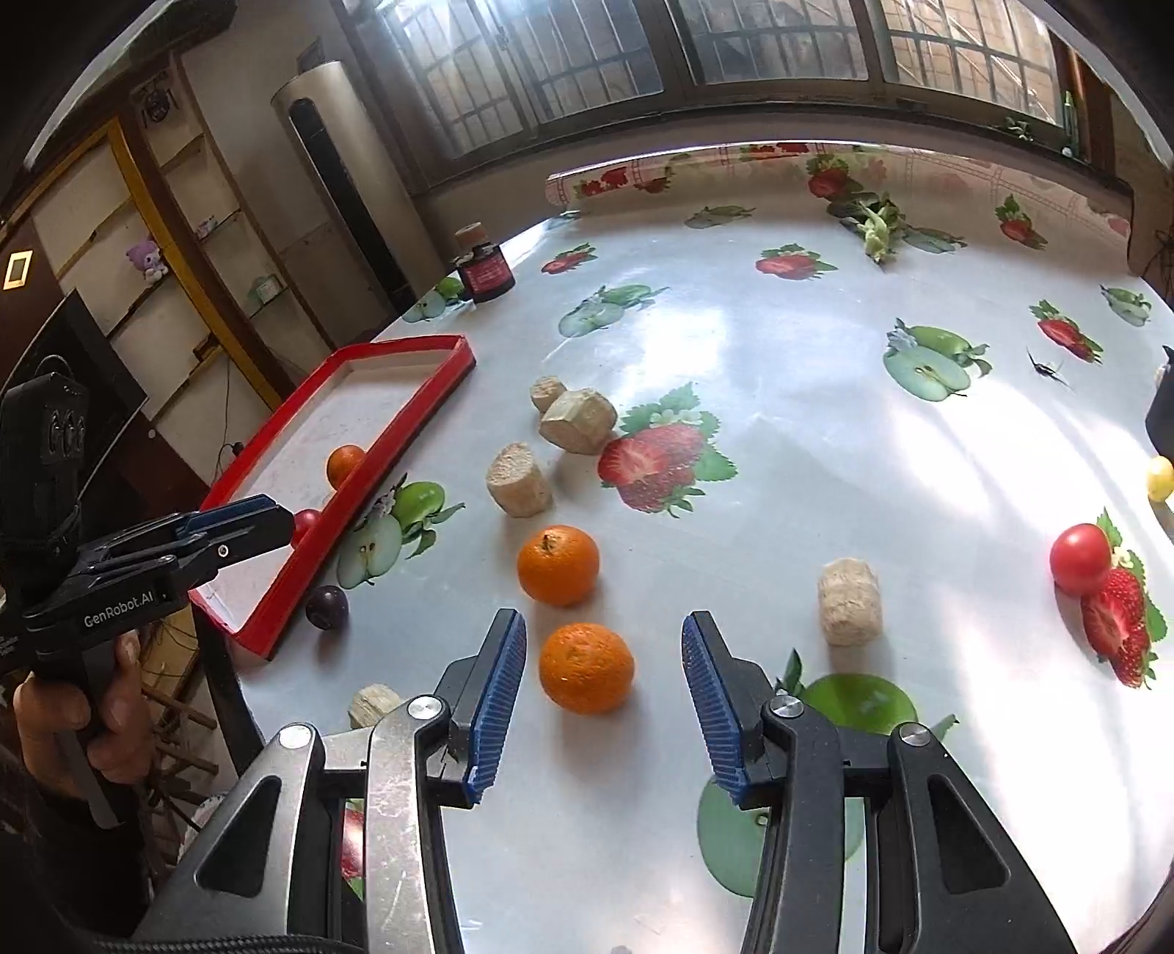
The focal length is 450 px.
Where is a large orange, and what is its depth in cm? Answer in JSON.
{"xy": [560, 558], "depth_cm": 18.3}
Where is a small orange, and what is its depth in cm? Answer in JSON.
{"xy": [585, 664], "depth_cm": 14.9}
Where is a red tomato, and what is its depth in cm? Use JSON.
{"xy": [303, 518], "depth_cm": 25.6}
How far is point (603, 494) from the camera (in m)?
0.23
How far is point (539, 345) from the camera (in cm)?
36.5
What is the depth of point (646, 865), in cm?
12.0
